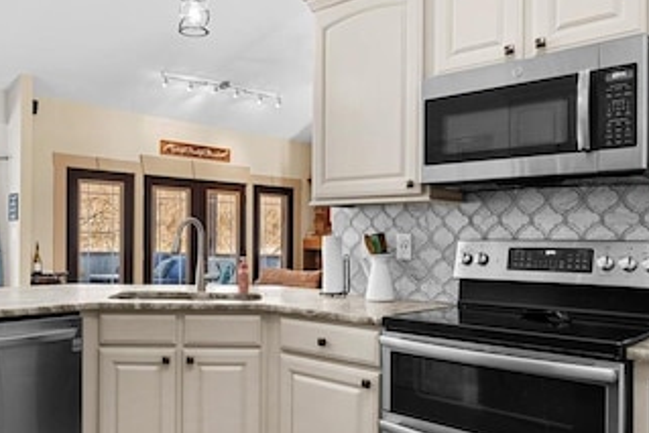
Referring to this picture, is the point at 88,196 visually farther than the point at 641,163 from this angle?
Yes

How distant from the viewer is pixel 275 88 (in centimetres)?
716

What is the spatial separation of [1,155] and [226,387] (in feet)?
14.6

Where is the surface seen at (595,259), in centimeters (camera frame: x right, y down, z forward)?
(94, 16, 237)

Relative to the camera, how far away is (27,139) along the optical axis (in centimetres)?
556

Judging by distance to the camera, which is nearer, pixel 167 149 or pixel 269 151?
pixel 167 149

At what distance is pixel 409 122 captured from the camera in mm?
2649

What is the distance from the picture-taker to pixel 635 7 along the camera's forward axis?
216 cm

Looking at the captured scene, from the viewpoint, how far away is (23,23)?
15.9 ft

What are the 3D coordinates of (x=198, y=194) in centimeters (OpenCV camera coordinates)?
(-156, -27, 734)

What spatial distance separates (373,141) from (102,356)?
1.50 meters

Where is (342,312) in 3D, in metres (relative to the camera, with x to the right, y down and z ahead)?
(0.06, 0.37, 2.39)

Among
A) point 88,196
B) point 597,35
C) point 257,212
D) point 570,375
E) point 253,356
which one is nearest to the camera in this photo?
point 570,375

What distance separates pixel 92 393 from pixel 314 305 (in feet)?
3.38

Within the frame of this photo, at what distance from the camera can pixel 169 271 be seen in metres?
6.97

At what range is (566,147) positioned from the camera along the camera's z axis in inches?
87.1

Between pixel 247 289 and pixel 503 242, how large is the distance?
1168mm

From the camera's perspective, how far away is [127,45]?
5490mm

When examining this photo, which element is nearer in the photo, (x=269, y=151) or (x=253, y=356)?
(x=253, y=356)

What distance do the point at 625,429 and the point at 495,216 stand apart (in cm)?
109

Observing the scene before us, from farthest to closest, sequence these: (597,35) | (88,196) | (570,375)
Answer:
(88,196) → (597,35) → (570,375)

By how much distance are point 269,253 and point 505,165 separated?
6204 millimetres

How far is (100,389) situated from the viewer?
254cm
